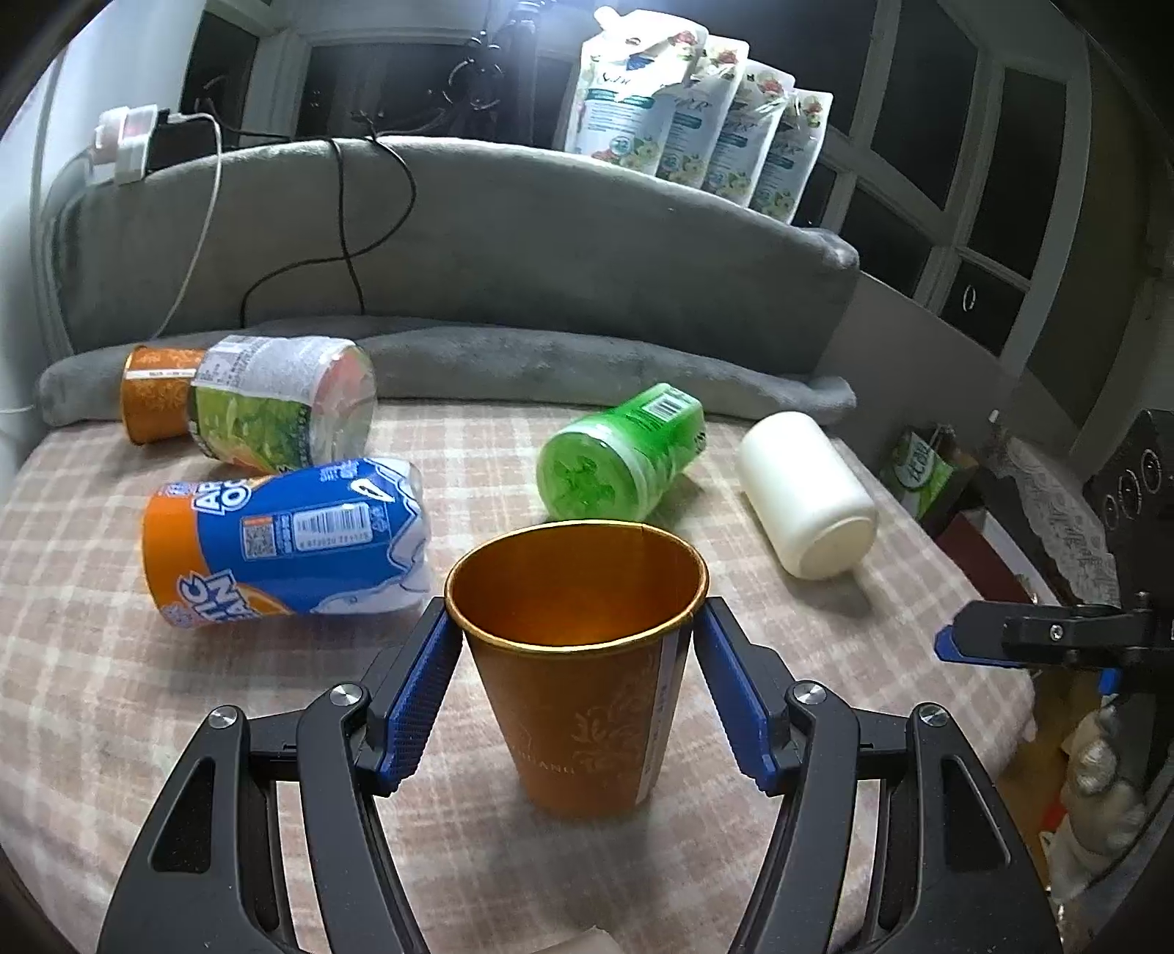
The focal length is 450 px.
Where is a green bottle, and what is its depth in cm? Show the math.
Pixel: (609, 465)
Edges: (603, 411), (649, 512)
Apparent size = sqrt((649 - 603)**2 + (512 - 411)**2) = 111 px
Real size ~ 5.7 cm
Depth = focal length * real size / apparent size = 450 * 5.7 / 111 = 23.1 cm
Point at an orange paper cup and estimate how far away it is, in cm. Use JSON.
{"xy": [577, 614], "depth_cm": 15.3}
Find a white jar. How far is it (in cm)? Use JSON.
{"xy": [817, 514], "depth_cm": 22.9}
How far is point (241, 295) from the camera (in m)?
0.264
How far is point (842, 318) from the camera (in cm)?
43.5
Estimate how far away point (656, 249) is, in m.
0.343
